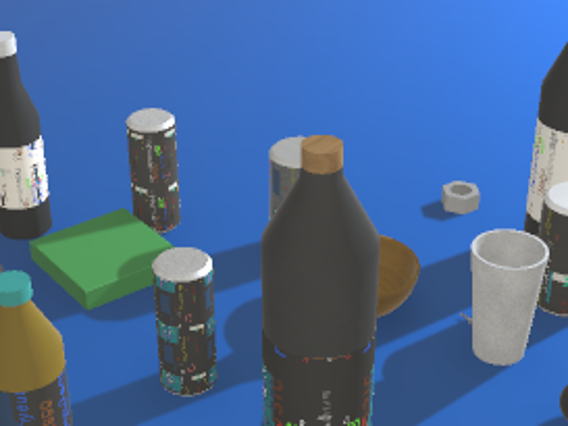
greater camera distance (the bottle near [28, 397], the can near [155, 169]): can
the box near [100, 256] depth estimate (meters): 1.25
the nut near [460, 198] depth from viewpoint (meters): 1.36
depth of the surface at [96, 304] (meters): 1.21
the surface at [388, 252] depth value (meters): 1.24
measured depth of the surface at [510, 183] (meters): 1.43
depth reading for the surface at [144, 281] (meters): 1.24
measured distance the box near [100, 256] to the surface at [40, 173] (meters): 0.13
